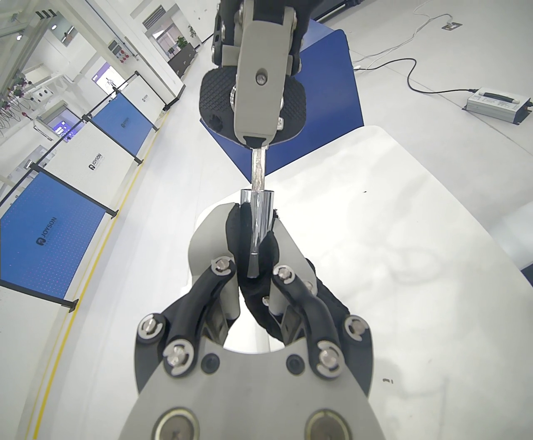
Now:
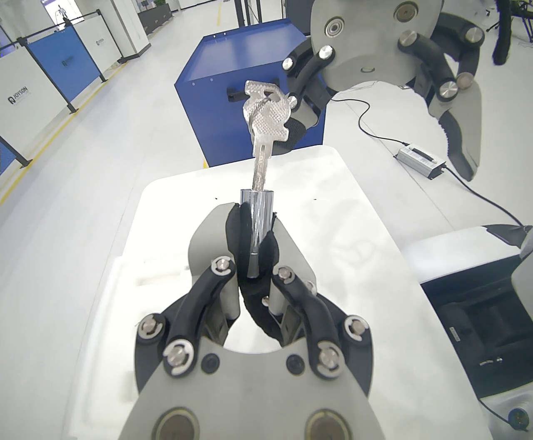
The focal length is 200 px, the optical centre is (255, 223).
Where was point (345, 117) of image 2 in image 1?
[389, 83]
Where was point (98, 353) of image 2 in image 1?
hidden
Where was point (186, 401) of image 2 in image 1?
on the gripper
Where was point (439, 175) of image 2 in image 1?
[526, 116]
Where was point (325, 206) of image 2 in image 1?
[377, 196]
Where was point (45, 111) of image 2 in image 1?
[119, 168]
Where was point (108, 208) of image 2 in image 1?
[180, 237]
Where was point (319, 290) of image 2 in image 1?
[386, 299]
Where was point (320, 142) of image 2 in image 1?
[361, 124]
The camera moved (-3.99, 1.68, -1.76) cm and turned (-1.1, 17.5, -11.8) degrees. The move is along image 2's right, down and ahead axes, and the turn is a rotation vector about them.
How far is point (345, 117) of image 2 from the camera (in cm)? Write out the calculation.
In image 1: (389, 83)
Lens distortion: too large to triangulate
Depth ≈ 173.5 cm
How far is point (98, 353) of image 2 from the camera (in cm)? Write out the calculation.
In image 1: hidden, so can't triangulate
Depth ≈ 31.3 cm
